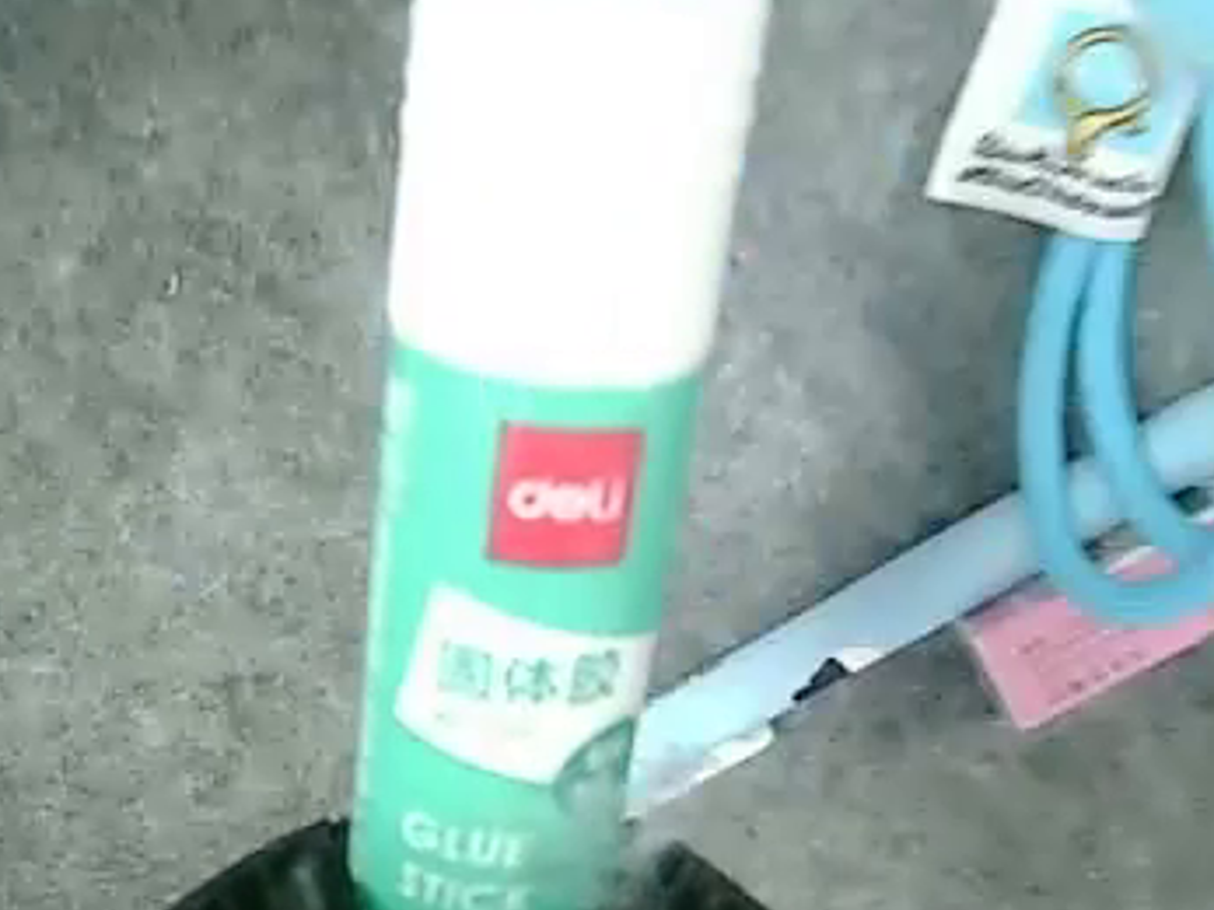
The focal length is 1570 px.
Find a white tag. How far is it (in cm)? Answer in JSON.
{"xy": [1068, 124], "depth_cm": 20.7}
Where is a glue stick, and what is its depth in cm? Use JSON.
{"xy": [579, 89], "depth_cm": 9.4}
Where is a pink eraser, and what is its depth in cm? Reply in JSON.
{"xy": [1044, 656], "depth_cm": 22.6}
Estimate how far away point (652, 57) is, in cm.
9.4
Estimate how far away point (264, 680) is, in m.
0.235
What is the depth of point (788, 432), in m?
0.225
